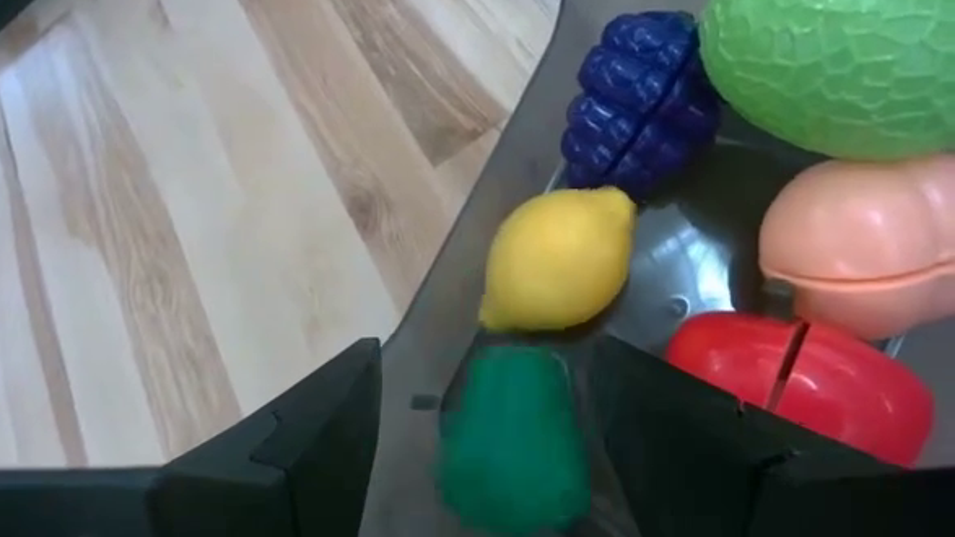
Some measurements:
Query: Which is the farther of the red tomato at 854,397 and the yellow lemon from the gripper's fingertips?
a) the red tomato b) the yellow lemon
Result: a
Query: When the light green fruit at 830,39 is moved to the yellow lemon, does it go right or left in the photo?
a) right b) left
Result: b
Query: On screen, is the light green fruit at 830,39 positioned down or up compared with the yellow lemon?
a) down b) up
Result: b
